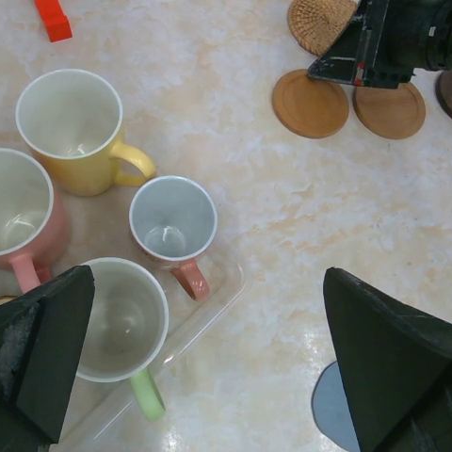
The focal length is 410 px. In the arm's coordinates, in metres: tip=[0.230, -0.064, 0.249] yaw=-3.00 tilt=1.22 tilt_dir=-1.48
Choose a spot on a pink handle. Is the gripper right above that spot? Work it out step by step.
Pink handle: at (192, 282)
Going straight down, the gripper lands at: (171, 335)
Gap right in the image ≈ 0.012 m
Gap up in the image ≈ 0.035 m
Image right, in the arm's axes = (cos(yaw), sin(yaw)) = (cos(-3.00), sin(-3.00)) = (-0.990, -0.141)
Image up, in the arm's axes = (-sin(yaw), cos(yaw)) = (0.141, -0.990)
Move = gap right × image right + gap up × image up = 0.012 × (-0.990, -0.141) + 0.035 × (0.141, -0.990) = (-0.007, -0.036) m
Target = tip + move = (0.230, -0.064) + (-0.007, -0.036) = (0.223, -0.100) m
Distance to move = √((-0.007)² + (-0.036)²) = 0.037 m
Lined up (within 0.02 m)? 0.037 ≥ 0.02, so no
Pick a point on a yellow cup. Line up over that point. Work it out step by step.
Yellow cup: at (73, 127)
Going straight down, the gripper lands at: (171, 335)
Gap right in the image ≈ -0.102 m
Gap up in the image ≈ 0.190 m
Image right, in the arm's axes = (cos(yaw), sin(yaw)) = (cos(-3.00), sin(-3.00)) = (-0.990, -0.141)
Image up, in the arm's axes = (-sin(yaw), cos(yaw)) = (0.141, -0.990)
Move = gap right × image right + gap up × image up = -0.102 × (-0.990, -0.141) + 0.190 × (0.141, -0.990) = (0.128, -0.174) m
Target = tip + move = (0.230, -0.064) + (0.128, -0.174) = (0.358, -0.238) m
Distance to move = √(0.128² + (-0.174)²) = 0.216 m
Already lined up (within 0.02 m)? 0.216 ≥ 0.02, so no
